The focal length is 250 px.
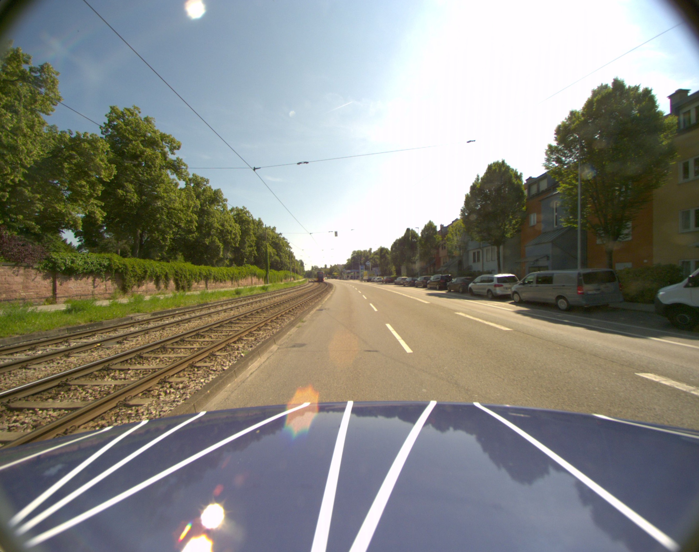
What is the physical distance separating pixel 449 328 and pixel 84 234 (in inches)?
1394

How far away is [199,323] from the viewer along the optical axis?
944cm

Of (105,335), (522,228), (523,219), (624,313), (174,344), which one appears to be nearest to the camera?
(174,344)

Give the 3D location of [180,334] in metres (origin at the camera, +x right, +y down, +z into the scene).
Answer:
(-5.18, 1.71, 7.48)

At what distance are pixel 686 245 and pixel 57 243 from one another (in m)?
82.0

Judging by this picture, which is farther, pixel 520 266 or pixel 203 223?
pixel 203 223

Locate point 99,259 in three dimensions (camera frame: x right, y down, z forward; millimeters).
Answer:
(-15741, -1198, 15370)

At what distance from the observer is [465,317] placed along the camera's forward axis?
368 inches

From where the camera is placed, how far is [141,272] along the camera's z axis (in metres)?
18.3

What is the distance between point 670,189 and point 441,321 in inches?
673

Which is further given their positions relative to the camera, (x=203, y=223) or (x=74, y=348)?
(x=203, y=223)

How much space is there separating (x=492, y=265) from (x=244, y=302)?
1116 inches

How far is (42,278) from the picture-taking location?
12.6 m

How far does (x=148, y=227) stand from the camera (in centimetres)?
2319

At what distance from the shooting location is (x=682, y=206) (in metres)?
13.3

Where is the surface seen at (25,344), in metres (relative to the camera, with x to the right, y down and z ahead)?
(-8.25, 1.68, 6.22)

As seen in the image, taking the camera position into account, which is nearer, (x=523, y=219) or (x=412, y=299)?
(x=412, y=299)

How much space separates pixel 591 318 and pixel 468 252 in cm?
2730

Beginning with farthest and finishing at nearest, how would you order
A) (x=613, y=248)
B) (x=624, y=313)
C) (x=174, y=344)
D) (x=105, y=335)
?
(x=613, y=248) > (x=624, y=313) > (x=105, y=335) > (x=174, y=344)

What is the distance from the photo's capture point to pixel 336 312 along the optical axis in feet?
38.6

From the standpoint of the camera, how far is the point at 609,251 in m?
14.5

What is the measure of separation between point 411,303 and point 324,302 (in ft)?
19.2

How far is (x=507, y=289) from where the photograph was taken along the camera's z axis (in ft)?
53.4
